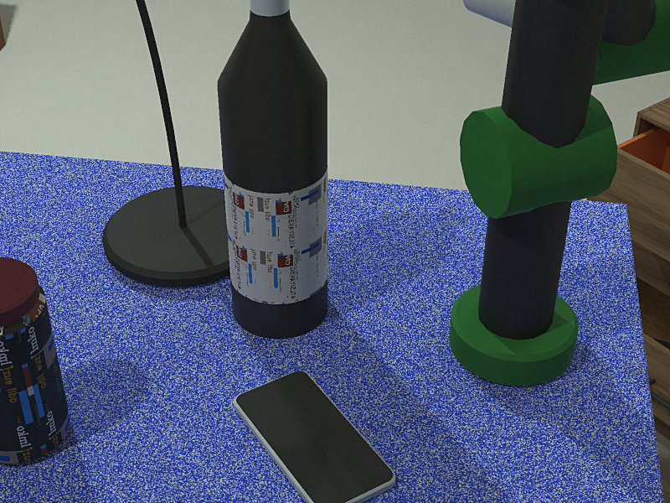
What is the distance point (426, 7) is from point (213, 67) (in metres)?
0.878

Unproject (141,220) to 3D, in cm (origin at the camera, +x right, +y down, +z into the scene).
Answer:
(-19.4, -3.1, 106.7)

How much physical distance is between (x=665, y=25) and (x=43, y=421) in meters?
0.582

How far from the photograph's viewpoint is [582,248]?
1061 mm

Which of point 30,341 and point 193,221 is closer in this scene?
point 30,341

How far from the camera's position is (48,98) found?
10.776ft

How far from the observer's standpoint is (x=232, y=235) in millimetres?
907

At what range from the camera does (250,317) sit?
944 millimetres

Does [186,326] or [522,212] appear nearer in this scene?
[522,212]

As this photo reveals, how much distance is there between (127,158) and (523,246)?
2298 millimetres

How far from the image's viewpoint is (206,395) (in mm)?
891

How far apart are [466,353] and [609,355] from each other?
0.433 ft

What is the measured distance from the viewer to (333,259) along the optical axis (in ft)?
3.430

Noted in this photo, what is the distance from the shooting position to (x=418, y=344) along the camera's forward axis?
0.944m

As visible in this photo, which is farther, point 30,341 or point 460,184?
point 460,184

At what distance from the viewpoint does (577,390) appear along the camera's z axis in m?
0.897

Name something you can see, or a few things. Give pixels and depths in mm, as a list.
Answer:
- phone (313,441): 838 mm

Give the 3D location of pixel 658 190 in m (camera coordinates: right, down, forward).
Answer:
(0.487, -0.091, 1.594)
